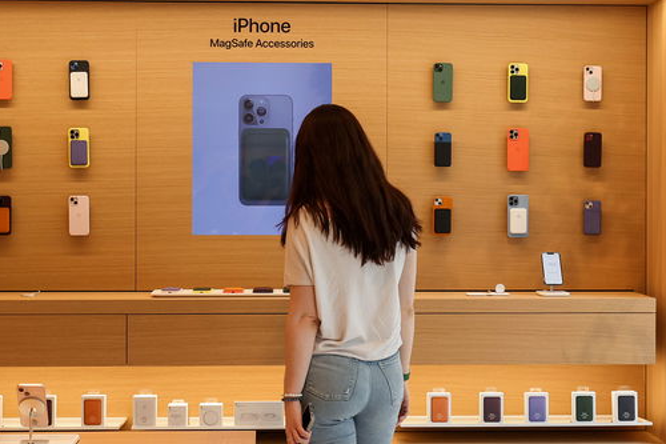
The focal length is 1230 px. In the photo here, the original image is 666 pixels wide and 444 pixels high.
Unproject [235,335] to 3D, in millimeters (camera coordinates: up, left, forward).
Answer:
(-391, 336, 4252)

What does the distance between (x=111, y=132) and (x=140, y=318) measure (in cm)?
75

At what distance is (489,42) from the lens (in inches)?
180

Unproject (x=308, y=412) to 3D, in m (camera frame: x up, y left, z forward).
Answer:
(-0.53, 0.07, 3.39)

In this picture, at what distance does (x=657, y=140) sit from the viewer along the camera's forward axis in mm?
4402

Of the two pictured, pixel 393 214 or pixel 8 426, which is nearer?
pixel 393 214

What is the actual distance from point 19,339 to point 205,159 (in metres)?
0.94

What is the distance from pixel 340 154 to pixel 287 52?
131 cm

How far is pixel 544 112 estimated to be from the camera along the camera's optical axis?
15.0 ft

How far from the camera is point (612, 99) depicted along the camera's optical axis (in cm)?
457

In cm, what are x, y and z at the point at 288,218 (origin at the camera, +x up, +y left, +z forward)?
(1, 12, 338)

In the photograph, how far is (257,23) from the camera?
455 cm

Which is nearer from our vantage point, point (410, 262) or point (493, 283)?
point (410, 262)

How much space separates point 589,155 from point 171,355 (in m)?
1.69

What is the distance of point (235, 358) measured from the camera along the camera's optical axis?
425 centimetres

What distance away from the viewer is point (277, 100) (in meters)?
4.56

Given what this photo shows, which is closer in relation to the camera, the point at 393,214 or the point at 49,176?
the point at 393,214

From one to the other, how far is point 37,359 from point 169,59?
1188mm

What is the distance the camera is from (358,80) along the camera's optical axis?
14.9 ft

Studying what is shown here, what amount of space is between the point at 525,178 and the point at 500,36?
1.76 feet

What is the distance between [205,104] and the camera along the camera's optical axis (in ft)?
15.0
